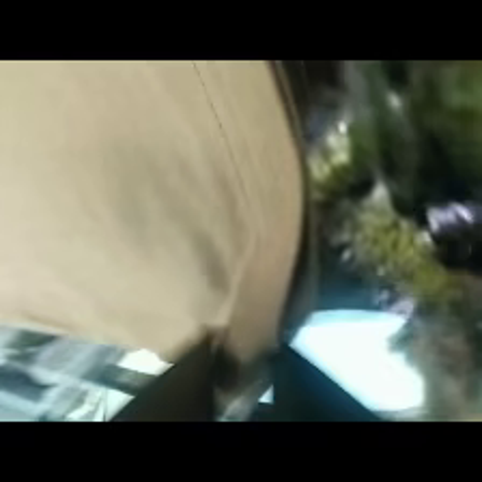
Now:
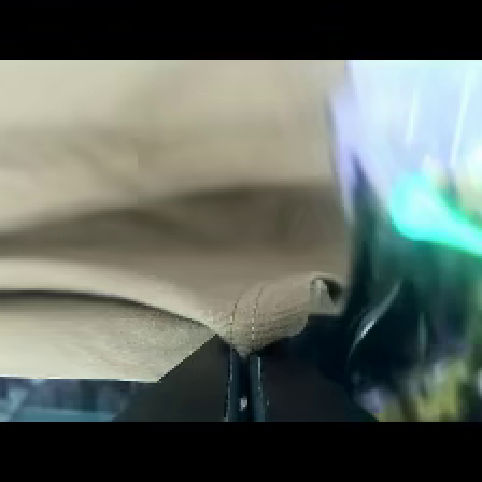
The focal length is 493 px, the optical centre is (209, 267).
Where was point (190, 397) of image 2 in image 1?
on the gripper
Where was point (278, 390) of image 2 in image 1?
on the gripper
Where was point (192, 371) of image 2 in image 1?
on the gripper
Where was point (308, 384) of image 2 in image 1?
on the gripper
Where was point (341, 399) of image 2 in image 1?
on the gripper
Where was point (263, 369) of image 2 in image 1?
on the gripper
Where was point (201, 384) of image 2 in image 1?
on the gripper
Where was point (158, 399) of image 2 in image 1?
on the gripper
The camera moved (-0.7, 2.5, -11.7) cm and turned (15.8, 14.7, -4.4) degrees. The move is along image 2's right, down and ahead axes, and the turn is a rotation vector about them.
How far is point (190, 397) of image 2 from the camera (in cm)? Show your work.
Same point in image 1: it moves with the camera, so can't triangulate
Depth by eye ≈ 11.1 cm
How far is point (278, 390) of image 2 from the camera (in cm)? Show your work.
Same point in image 1: it moves with the camera, so can't triangulate
Depth by eye ≈ 11.6 cm
